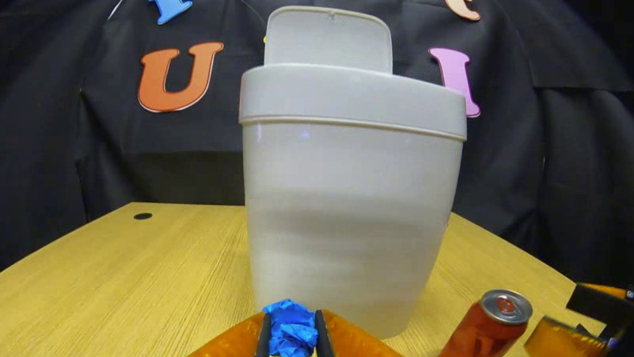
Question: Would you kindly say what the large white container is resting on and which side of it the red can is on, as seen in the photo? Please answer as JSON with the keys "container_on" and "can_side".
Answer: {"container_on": "table", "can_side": "right"}

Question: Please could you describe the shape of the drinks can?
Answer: The drinks can is cylindrical, with a round top.

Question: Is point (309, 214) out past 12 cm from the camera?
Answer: yes

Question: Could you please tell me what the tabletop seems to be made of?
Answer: The tabletop seems to be made of light-coloured wood or a wood-look material.

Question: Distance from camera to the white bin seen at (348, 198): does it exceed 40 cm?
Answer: no

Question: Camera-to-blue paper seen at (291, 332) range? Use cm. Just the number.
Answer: 11

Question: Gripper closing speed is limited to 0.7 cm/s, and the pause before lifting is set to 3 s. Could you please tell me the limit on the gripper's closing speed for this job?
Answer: The gripper's closing speed is limited to 0.7 cm/s.

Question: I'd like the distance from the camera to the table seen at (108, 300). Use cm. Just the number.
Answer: 20

